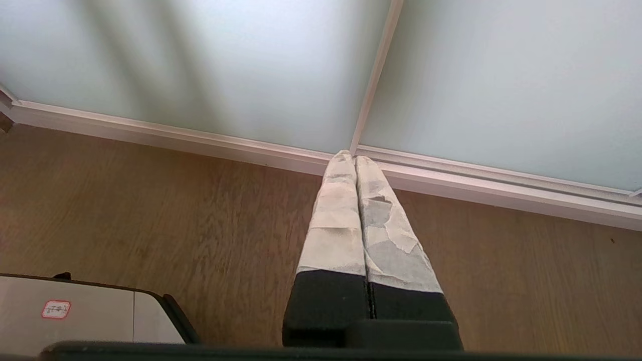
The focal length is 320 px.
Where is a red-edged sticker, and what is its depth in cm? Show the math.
Location: (56, 307)
Endpoints: (43, 308), (68, 310)
Apparent size = √((68 - 43)² + (310 - 308)²) = 25 px
Actual size ≈ 3.2 cm
Distance = focal length · actual size / apparent size = 320 · 3.2 / 25 = 41.0 cm
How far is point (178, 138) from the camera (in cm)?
81.0
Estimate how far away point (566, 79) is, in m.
0.481
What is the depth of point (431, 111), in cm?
59.4
